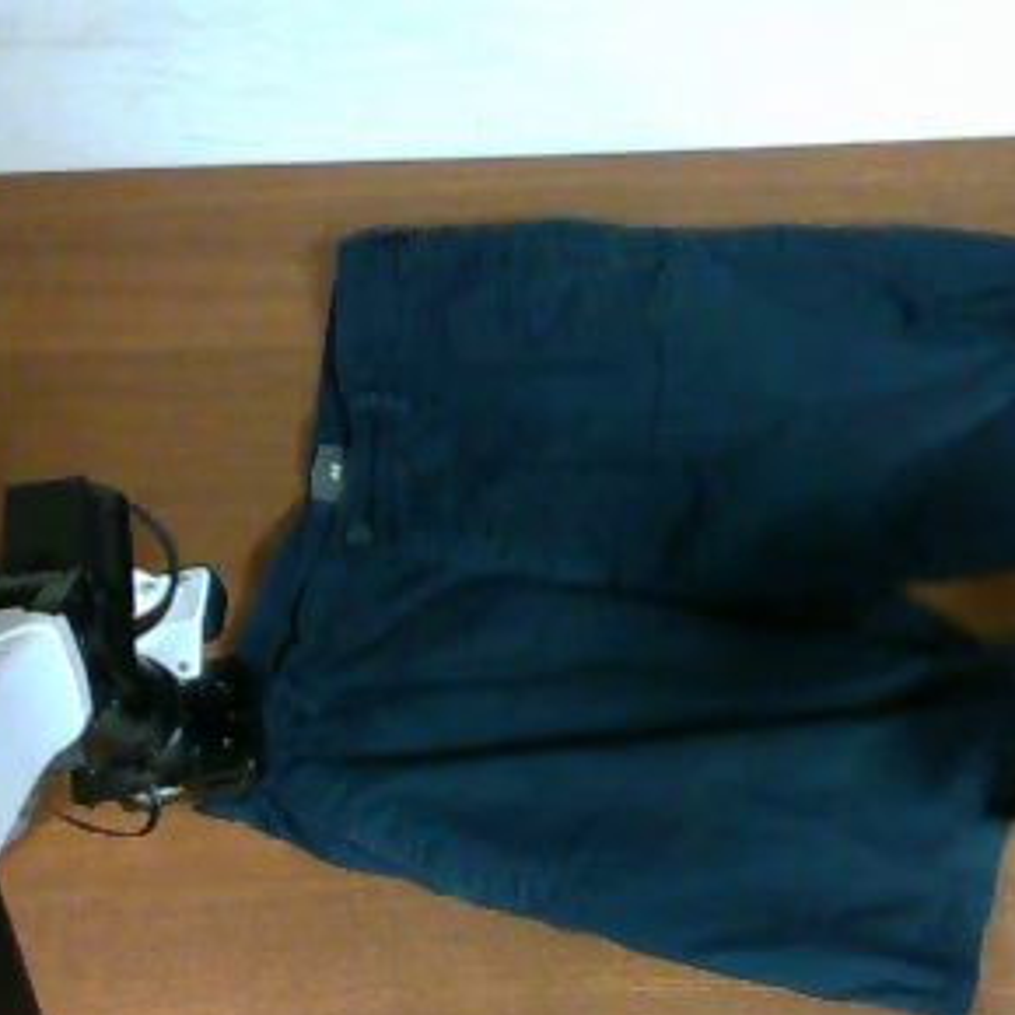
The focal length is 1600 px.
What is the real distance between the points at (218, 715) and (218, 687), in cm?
1.5
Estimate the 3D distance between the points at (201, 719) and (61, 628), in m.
0.189
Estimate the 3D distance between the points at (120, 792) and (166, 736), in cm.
6.3
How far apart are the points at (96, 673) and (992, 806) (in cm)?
47.2
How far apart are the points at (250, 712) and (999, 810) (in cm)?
40.3
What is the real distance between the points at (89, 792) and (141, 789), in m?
0.030
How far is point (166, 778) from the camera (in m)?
0.830
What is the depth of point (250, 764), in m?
0.830
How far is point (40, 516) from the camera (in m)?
0.754
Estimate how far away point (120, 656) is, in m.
0.703
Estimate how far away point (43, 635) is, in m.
0.637
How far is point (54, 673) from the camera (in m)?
0.639
